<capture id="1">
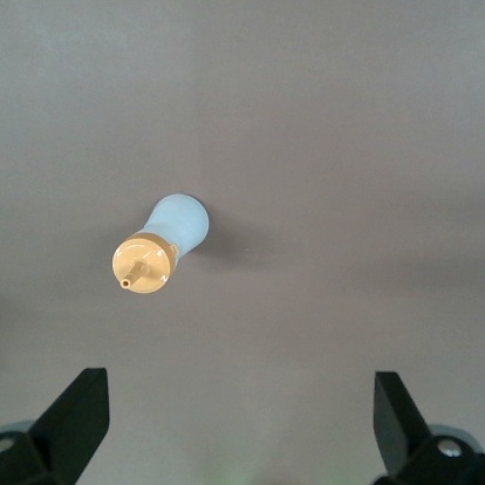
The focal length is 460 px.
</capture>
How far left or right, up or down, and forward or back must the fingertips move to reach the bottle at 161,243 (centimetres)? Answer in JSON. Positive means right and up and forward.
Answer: {"right_cm": -8.9, "up_cm": 0.7, "forward_cm": 24.7}
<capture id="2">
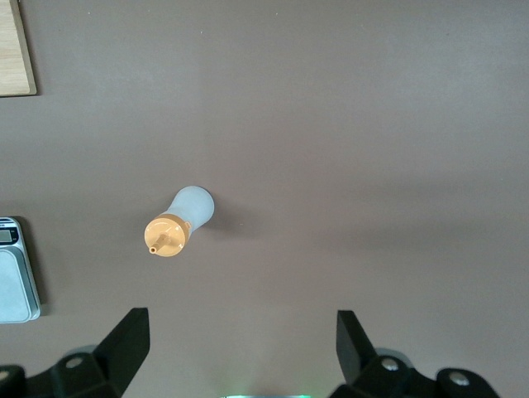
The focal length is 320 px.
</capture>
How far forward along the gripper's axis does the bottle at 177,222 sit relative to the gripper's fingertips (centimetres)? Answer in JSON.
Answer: {"estimate_cm": 24.3}
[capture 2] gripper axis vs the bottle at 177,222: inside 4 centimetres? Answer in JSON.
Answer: {"estimate": false}
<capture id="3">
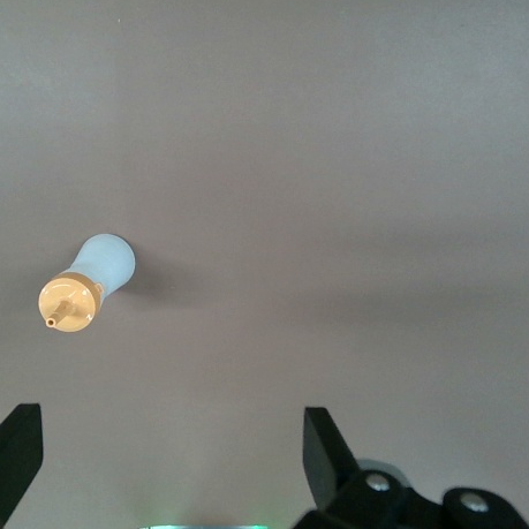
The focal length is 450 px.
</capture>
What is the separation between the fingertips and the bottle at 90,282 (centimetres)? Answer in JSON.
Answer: {"estimate_cm": 26.8}
